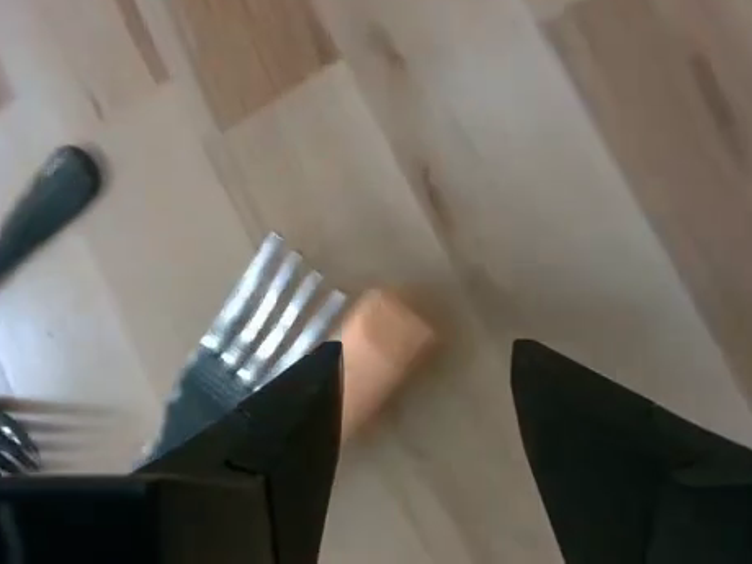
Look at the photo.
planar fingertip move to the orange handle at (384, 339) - Left 1.0 cm / up 0.0 cm.
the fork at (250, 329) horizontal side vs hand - Left.
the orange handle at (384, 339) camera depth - 12.1 cm.
